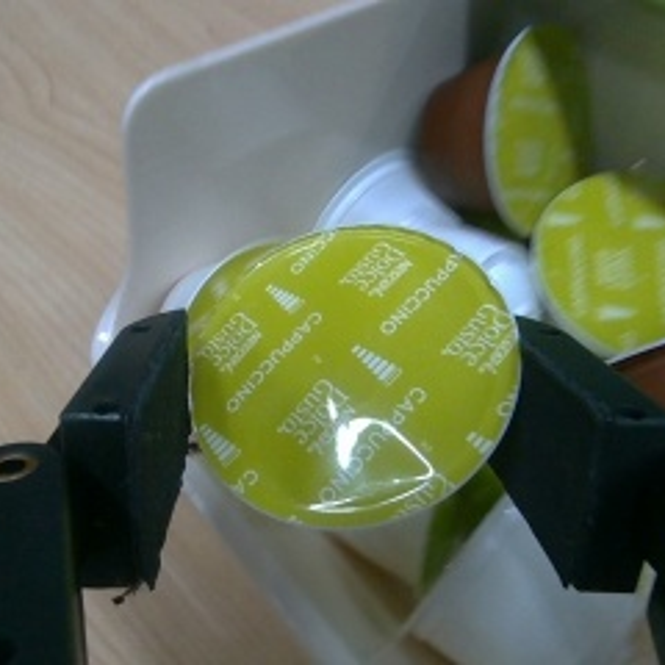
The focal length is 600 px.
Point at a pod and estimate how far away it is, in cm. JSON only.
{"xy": [356, 375], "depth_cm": 8.6}
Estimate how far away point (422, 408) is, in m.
0.083
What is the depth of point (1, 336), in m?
0.207
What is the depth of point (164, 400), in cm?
8.1
